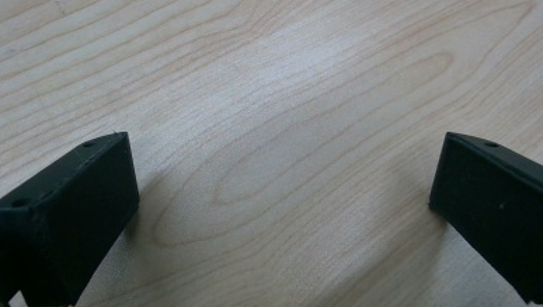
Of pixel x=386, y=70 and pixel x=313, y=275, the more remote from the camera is pixel x=386, y=70.
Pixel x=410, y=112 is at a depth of 11 centimetres.
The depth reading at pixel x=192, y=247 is 9 centimetres.
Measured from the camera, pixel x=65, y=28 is 12 centimetres away.
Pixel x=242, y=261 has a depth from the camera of 9 centimetres.
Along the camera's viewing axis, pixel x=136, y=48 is 12 centimetres out.
